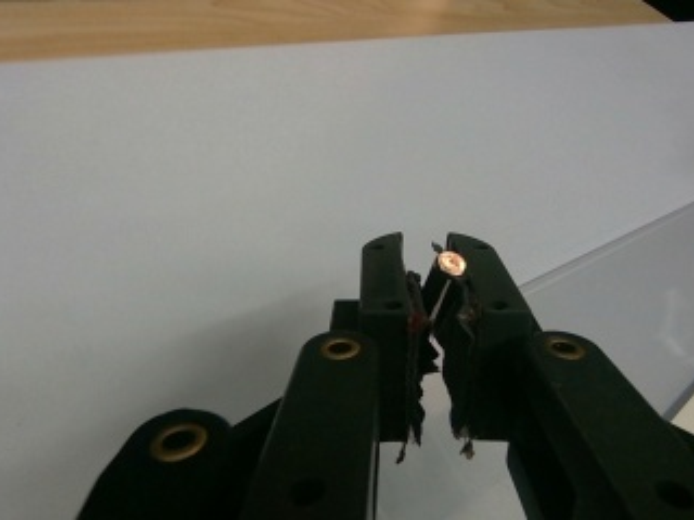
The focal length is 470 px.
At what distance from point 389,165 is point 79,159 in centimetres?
11.7

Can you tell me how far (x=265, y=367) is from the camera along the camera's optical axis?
0.450 ft

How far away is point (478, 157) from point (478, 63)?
0.303ft

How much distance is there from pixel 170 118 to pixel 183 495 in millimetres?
174

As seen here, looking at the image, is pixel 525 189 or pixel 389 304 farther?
pixel 525 189

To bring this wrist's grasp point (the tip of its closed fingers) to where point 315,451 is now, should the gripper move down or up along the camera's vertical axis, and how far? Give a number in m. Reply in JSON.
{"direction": "down", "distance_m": 0.019}

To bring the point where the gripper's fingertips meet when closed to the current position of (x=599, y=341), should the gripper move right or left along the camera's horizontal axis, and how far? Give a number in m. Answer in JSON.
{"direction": "right", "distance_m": 0.075}

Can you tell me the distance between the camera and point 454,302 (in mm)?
84

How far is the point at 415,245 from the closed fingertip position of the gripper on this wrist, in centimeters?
6.8

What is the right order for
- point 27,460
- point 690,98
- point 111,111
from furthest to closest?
point 690,98 > point 111,111 > point 27,460

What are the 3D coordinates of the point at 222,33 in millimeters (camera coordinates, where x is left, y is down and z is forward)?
(71, -131, 276)

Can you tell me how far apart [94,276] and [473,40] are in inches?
10.44

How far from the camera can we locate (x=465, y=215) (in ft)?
0.637

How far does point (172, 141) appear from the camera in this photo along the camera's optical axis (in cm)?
18.6

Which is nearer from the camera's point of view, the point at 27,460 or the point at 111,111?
the point at 27,460

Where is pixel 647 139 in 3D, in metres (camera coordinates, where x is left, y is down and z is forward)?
(-0.180, -0.072, 0.269)

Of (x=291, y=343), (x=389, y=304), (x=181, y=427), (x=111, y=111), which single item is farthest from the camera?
(x=111, y=111)

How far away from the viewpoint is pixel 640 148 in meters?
0.261

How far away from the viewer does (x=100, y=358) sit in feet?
0.427

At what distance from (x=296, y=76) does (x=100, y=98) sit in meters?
0.086

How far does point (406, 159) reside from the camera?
0.209 meters

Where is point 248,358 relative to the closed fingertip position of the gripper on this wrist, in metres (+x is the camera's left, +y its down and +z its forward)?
(0.046, 0.026, 0.027)

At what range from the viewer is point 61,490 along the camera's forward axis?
0.110 metres

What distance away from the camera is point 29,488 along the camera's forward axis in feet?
0.359

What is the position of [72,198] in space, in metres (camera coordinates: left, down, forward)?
(0.090, -0.020, 0.160)

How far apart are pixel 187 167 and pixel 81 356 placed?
0.079 m

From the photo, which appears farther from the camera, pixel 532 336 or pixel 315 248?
pixel 315 248
